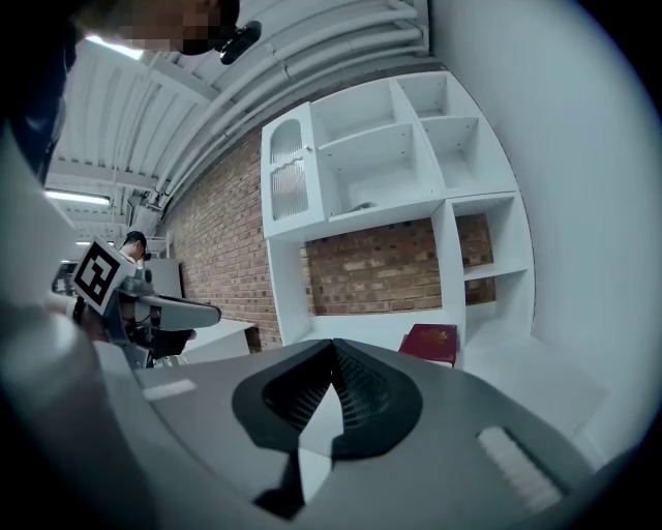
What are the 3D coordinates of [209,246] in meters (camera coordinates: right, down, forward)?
(-1.318, -0.167, 1.337)

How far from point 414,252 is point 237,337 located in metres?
1.264

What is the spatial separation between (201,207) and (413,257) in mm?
2172

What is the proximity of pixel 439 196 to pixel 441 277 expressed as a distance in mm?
355

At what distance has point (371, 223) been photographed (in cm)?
64.3

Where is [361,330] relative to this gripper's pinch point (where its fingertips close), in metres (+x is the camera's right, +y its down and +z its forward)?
(0.131, 0.289, 0.635)

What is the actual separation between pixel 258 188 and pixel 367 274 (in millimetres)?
1035

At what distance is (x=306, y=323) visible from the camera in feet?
2.696

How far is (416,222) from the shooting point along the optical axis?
70.8cm

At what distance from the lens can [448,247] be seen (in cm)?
46.8

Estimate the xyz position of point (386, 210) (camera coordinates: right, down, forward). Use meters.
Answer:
(0.167, -0.177, 0.496)

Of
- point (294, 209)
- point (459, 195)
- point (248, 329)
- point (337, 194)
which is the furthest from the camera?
point (248, 329)

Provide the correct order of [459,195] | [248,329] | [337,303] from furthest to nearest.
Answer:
[248,329], [337,303], [459,195]

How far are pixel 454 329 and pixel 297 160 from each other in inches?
34.02

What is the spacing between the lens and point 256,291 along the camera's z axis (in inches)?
43.18

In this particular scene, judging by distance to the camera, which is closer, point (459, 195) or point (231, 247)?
point (459, 195)

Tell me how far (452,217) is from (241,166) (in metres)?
1.603

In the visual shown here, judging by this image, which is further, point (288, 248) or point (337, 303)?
point (337, 303)

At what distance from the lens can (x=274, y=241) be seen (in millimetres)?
683

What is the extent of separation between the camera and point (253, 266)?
109.5 cm

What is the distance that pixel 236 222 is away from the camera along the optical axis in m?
1.159

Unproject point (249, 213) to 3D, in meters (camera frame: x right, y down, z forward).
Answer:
(-0.685, -0.388, 1.096)

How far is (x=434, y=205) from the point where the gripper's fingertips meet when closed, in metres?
0.564

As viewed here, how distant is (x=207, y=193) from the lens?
1363 mm

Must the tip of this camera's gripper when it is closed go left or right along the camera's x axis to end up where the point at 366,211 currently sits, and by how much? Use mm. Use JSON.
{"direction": "right", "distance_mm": 106}

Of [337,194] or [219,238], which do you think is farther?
[219,238]

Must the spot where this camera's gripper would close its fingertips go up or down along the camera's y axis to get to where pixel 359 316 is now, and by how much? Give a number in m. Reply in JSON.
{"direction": "down", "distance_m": 0.214}
